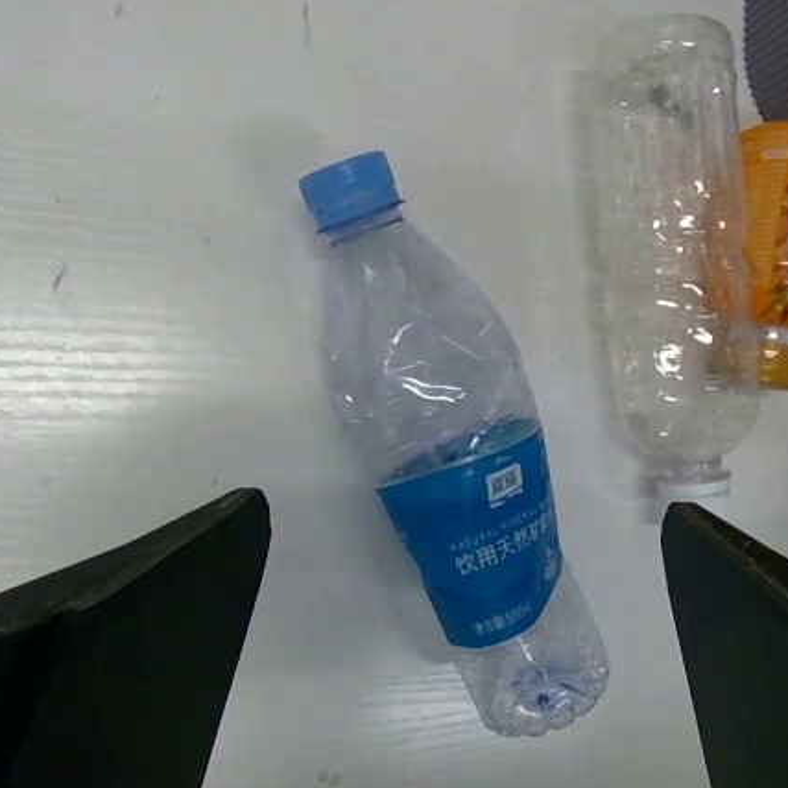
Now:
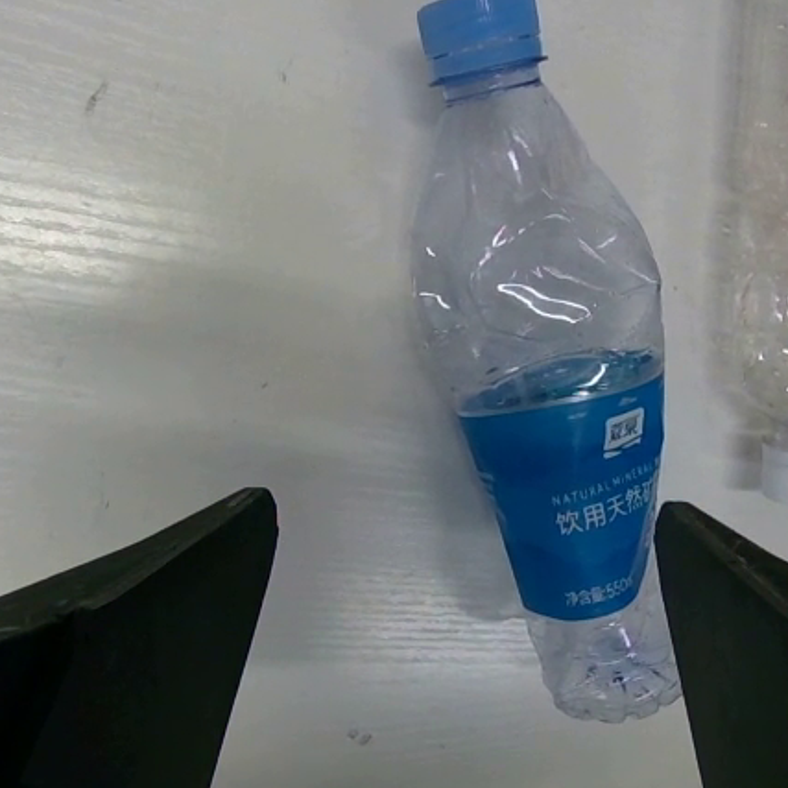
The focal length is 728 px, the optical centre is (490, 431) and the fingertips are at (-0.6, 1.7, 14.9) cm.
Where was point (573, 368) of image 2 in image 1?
[455, 438]
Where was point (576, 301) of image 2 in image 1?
[453, 385]
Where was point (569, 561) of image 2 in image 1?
[472, 597]
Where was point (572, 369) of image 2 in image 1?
[455, 438]
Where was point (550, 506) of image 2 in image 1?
[449, 552]
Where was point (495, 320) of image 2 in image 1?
[392, 406]
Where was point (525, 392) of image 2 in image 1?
[422, 461]
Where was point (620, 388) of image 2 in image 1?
[496, 449]
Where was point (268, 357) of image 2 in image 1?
[215, 459]
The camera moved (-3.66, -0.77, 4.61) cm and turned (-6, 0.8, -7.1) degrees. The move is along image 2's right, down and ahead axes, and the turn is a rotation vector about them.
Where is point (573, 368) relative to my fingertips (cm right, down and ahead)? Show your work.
Match in image 1: (455, 438)
Lens distortion: small
Corrected for the turn = (455, 438) rotated by (6, -0.8, 7.1) degrees = (449, 357)
Shift in x = 449 - 573 = -124 px
Pixels from centre = 449 - 490 = -41 px
Depth = (focal length * move right - pixels from centre * move ahead) / shift = (728 * (-3.66) - (-41) * 4.61) / (-124) = (-2664.48 - (-189.01)) / (-124) = -2475.47 / (-124) = 20.0 cm
Right of the camera = (x - centre x) * depth / focal length = (573 - 490) * 20.0 / 728 = 2.3 cm
Down from the camera = (y - centre y) * depth / focal length = (368 - 431) * 20.0 / 728 = -1.7 cm
From the fingertips = (right, down, depth) - fingertips = (2.3, -1.7, 20.0) - (-0.6, 1.7, 14.9) = (2.9, -3.4, 5.1) cm
Between the fingers? no
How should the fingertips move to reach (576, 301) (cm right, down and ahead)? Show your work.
Match in image 1: (453, 385)
Lens distortion: small
Corrected for the turn = (453, 385) rotated by (6, -0.8, 7.1) degrees = (453, 303)
Shift in x = 453 - 576 = -123 px
Pixels from centre = 453 - 490 = -37 px
Depth = (focal length * move right - pixels from centre * move ahead) / shift = (728 * (-3.66) - (-37) * 4.61) / (-123) = (-2664.48 - (-170.57)) / (-123) = -2493.91 / (-123) = 20.3 cm
Right of the camera = (x - centre x) * depth / focal length = (576 - 490) * 20.3 / 728 = 2.4 cm
Down from the camera = (y - centre y) * depth / focal length = (301 - 431) * 20.3 / 728 = -3.6 cm
From the fingertips = (right, down, depth) - fingertips = (2.4, -3.6, 20.3) - (-0.6, 1.7, 14.9) = (3.0, -5.3, 5.4) cm
Between the fingers? no
